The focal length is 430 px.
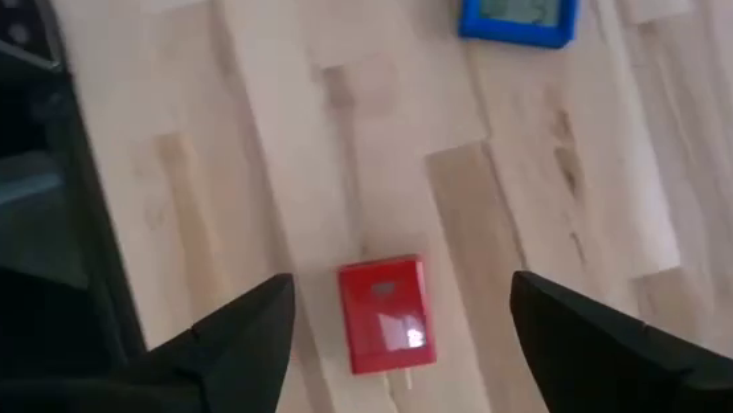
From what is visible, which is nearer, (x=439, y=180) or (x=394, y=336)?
(x=394, y=336)

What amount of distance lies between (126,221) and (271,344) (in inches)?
7.94

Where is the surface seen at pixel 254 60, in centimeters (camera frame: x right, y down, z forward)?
(-6.4, -8.4, 24.7)

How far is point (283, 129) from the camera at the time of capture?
0.25m

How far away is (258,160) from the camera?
0.25 m

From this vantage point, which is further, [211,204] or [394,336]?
[211,204]

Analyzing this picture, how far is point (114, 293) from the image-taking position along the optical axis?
24.6 cm

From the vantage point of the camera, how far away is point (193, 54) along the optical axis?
246 millimetres

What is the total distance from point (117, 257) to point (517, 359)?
0.24 m

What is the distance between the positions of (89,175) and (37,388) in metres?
0.25

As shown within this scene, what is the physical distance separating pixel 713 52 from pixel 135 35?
1.107 feet

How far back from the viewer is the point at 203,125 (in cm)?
24.6

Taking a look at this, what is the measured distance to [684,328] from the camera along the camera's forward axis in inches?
9.77

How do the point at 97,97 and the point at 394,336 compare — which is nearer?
the point at 394,336

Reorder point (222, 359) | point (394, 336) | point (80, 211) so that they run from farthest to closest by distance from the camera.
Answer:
point (80, 211) > point (394, 336) > point (222, 359)

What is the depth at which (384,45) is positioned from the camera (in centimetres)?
24.7

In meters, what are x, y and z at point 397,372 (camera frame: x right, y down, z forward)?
(0.018, 0.097, 0.247)

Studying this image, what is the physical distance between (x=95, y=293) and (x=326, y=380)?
0.468 feet

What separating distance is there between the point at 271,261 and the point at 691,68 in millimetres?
271

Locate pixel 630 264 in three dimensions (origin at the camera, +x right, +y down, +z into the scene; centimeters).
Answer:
(15.6, 3.4, 24.8)

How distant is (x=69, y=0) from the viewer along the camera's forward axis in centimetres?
24.6

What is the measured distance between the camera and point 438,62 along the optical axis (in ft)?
0.81

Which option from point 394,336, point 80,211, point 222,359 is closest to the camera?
point 222,359
